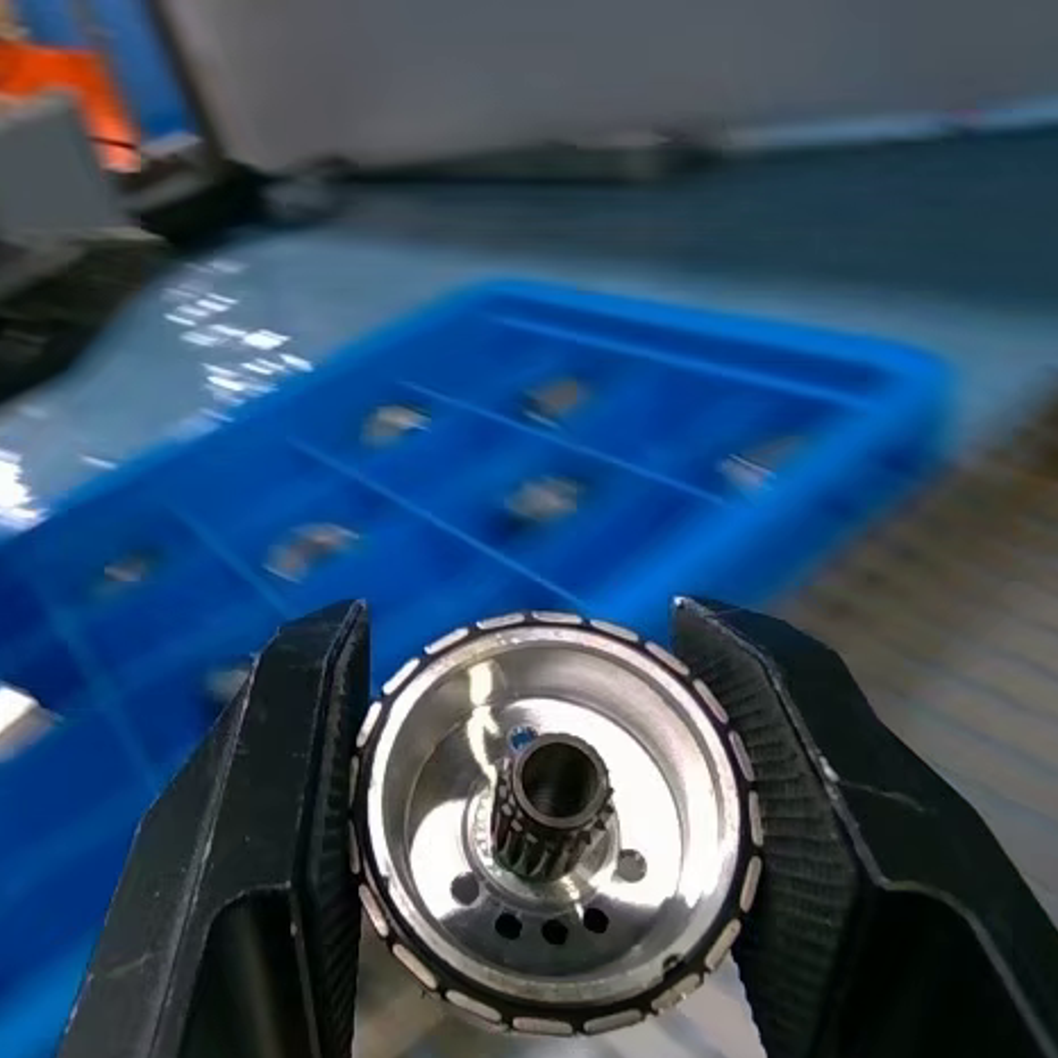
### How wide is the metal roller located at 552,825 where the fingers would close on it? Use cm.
about 3.4cm

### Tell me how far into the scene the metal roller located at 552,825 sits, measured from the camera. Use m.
about 0.071m

